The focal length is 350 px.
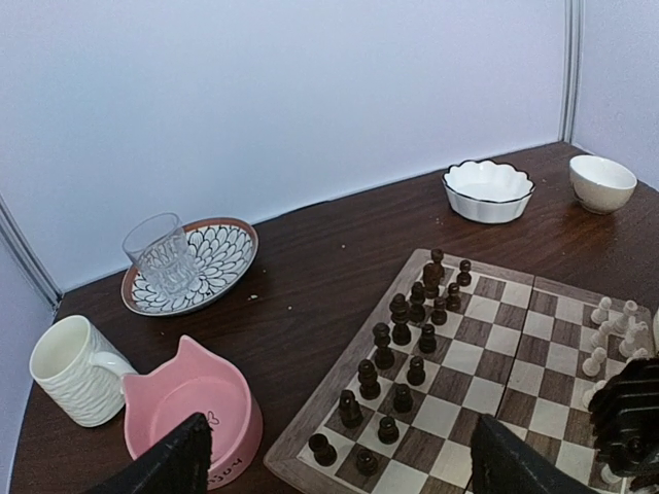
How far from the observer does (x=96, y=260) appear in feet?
1.71

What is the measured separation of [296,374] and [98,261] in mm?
454

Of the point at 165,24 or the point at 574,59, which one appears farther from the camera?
the point at 574,59

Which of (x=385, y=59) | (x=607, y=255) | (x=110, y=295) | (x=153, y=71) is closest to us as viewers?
(x=607, y=255)

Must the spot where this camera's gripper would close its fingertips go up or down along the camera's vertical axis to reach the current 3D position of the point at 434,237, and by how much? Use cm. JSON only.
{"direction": "up", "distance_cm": 8.0}

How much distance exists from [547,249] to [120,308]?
1.980 feet

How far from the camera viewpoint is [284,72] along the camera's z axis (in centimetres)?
47.2

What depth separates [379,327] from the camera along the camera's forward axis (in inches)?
10.34

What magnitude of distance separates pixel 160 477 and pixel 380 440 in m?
0.20

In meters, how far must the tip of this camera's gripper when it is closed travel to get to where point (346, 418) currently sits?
0.16

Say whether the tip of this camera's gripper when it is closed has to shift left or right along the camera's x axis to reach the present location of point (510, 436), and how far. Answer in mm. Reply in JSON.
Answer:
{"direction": "right", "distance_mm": 44}

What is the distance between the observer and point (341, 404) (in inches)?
8.89

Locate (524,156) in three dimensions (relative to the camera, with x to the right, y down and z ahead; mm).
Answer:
(383, -208, 627)

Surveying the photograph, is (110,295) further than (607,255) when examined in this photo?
Yes

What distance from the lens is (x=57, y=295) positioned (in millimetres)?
515

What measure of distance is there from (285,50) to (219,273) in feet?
1.12

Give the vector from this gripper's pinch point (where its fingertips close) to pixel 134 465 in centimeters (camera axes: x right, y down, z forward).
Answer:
(-4.8, -0.5, -3.3)

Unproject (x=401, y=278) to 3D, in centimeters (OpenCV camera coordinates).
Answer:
(6.7, 2.3, 37.0)

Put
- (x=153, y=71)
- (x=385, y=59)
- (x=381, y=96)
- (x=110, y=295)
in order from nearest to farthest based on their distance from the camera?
(x=153, y=71) → (x=110, y=295) → (x=385, y=59) → (x=381, y=96)

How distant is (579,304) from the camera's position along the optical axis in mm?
292

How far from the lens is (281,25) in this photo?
43.0 cm

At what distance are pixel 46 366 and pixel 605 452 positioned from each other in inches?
17.29

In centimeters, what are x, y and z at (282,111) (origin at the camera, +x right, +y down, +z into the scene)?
(-8.8, -22.7, 50.5)

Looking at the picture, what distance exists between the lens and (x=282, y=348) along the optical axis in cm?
34.9

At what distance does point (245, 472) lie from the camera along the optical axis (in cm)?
24.5
